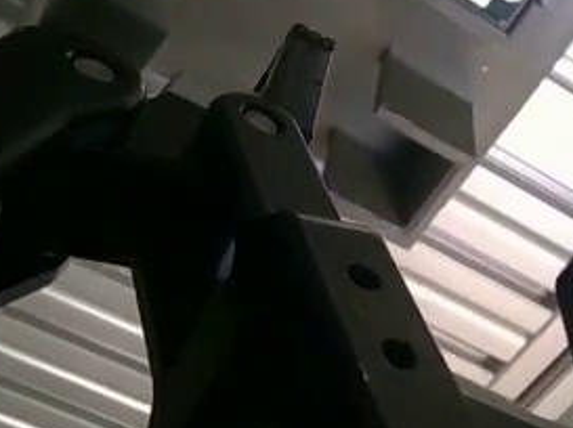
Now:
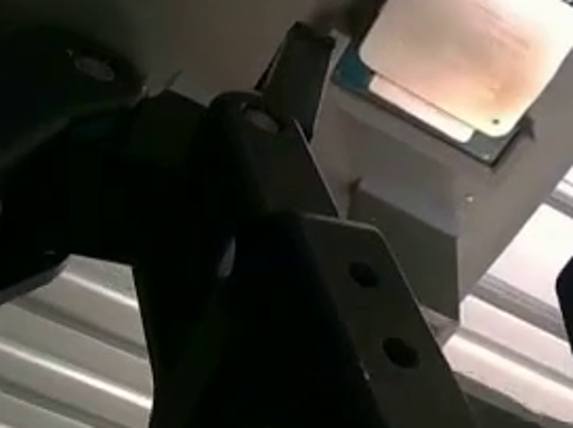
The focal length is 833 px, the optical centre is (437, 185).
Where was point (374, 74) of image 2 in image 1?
out of view
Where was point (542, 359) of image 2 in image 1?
[543, 231]
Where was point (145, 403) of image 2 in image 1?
hidden
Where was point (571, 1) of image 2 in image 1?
out of view
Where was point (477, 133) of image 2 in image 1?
out of view
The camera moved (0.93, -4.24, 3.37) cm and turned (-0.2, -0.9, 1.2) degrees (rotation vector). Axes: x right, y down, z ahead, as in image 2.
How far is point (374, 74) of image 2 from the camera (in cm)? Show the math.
Same point in image 1: out of view, so can't triangulate
Estimated depth ≈ 19.7 cm
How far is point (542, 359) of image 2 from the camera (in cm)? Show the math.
Same point in image 1: (543, 231)
Lens distortion: small
Without the rotation = (543, 231) rotated by (0.2, 0.9, -1.2) degrees = (557, 226)
Parallax in y = 226 - 359 = -133 px
Pixels from centre = 226 - 185 = 41 px
Depth = (focal length · move down - pixels from centre · move ahead) / parallax = (833 · (-4.24) - 41 · 3.37) / (-133) = (-3531.92 - 138.17) / (-133) = -3670.09 / (-133) = 27.6 cm
